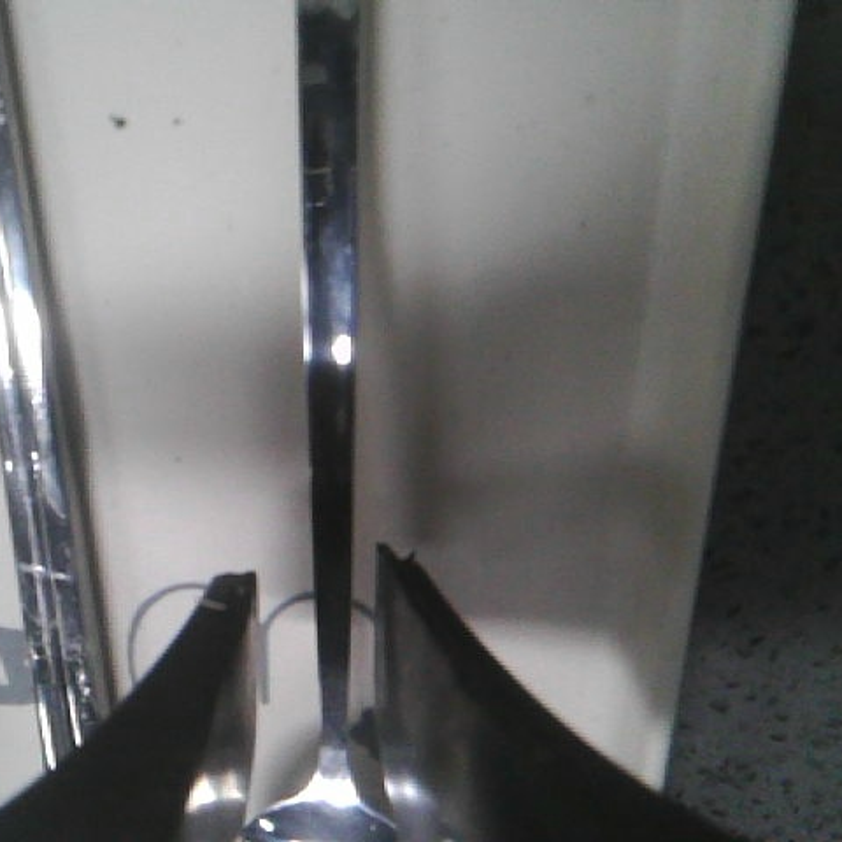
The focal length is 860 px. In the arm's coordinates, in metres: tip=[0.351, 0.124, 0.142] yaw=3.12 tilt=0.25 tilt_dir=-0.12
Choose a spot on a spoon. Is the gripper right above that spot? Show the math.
Spoon: pixel (330, 811)
Spot straight below the gripper: (356, 560)
Error right in the image ≈ -0.005 m
Error up in the image ≈ -0.049 m
Image right, in the arm's axes = (cos(yaw), sin(yaw)) = (cos(3.12), sin(3.12)) = (-1.000, 0.022)
Image up, in the arm's axes = (-sin(yaw), cos(yaw)) = (-0.022, -1.000)
Move = error right × image right + error up × image up = -0.005 × (-1.000, 0.022) + (-0.049) × (-0.022, -1.000) = (0.006, 0.049) m
New position = tip + move = (0.351, 0.124) + (0.006, 0.049) = (0.357, 0.173) m
Distance to move = √(0.006² + 0.049²) = 0.049 m
Lined up (within 0.02 m)? 0.049 ≥ 0.02, so no
